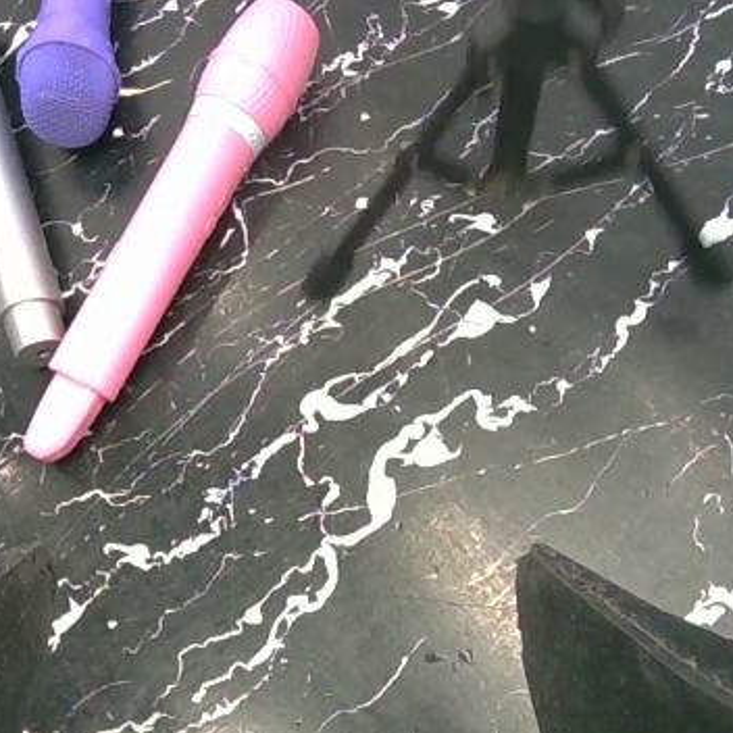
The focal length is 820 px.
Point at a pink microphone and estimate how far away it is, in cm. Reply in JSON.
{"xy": [257, 71], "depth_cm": 36.4}
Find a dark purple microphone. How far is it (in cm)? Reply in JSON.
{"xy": [67, 63], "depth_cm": 37.8}
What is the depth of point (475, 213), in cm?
36.5
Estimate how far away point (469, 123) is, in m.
0.380
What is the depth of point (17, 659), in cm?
13.2
